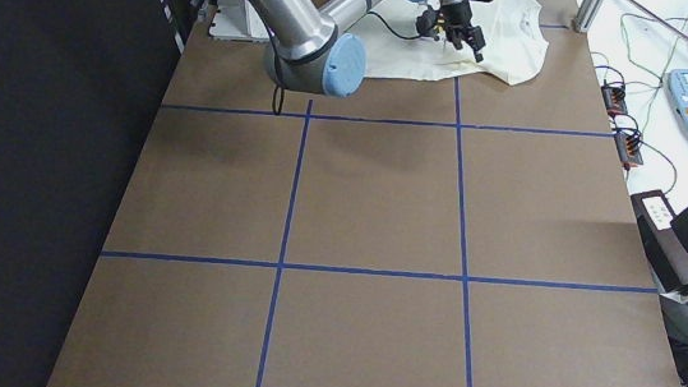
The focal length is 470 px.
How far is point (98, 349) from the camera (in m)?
0.924
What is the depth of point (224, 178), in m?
1.148
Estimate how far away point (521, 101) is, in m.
1.290
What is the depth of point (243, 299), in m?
0.980
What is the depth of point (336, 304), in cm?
97.2
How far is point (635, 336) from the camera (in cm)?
93.8
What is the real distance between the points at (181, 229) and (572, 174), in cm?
93.2
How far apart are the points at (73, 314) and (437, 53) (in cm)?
109.1
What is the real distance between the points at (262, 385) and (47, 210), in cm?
53.7
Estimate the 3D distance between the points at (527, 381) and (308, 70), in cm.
71.0
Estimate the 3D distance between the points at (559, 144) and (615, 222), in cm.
22.9
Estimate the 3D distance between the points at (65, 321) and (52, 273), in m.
0.113
